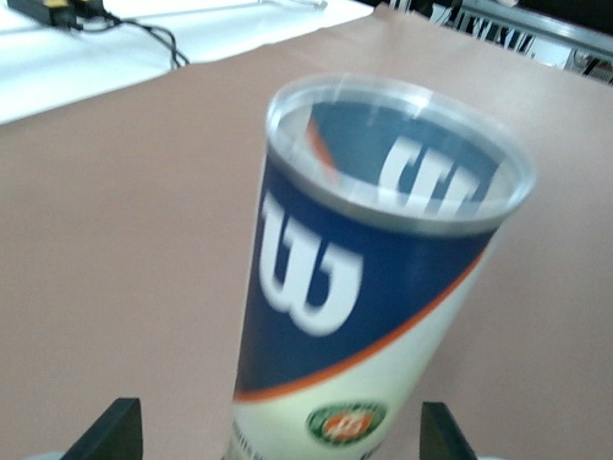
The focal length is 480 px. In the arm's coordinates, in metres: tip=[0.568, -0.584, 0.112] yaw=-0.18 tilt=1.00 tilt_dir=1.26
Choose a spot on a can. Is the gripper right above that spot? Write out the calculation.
Can: pixel (362, 284)
Where the gripper would land: (282, 431)
Error right in the picture ~ 0.011 m
Error up in the picture ~ 0.002 m
Picture right, in the arm's axes = (cos(yaw), sin(yaw)) = (cos(-0.18), sin(-0.18)) = (0.984, -0.179)
Picture up, in the arm's axes = (-sin(yaw), cos(yaw)) = (0.179, 0.984)
Move = error right * picture right + error up * picture up = 0.011 * (0.984, -0.179) + 0.002 * (0.179, 0.984) = (0.011, 0.000) m
New position = tip + move = (0.568, -0.584) + (0.011, 0.000) = (0.579, -0.584) m
Length of the move = sqrt(0.011**2 + 0.000**2) = 0.011 m
Lined up (within 0.02 m)? 0.011 < 0.02, so yes
